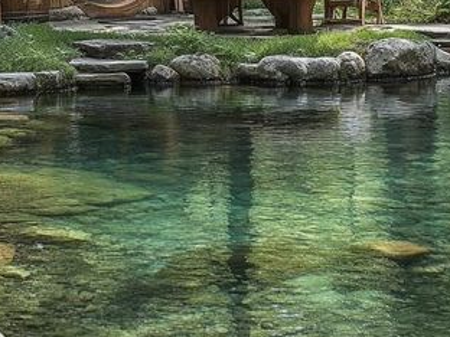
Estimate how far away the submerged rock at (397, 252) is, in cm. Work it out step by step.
Endpoints: (365, 249), (429, 249)
Real span ≈ 33.7 cm
Span in the image = 429 − 365 = 64 px
Focal length ≈ 1110 px
Distance from the camera = focal length × real span ÷ span in the image = 1110 × 33.7 ÷ 64 = 584.5 cm
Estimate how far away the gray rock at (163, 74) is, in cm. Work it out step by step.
Endpoints: (148, 75), (178, 75)
Real span ≈ 34.0 cm
Span in the image = 178 − 148 = 30 px
Distance from the camera = focal length × real span ÷ span in the image = 1110 × 34.0 ÷ 30 = 1258.0 cm
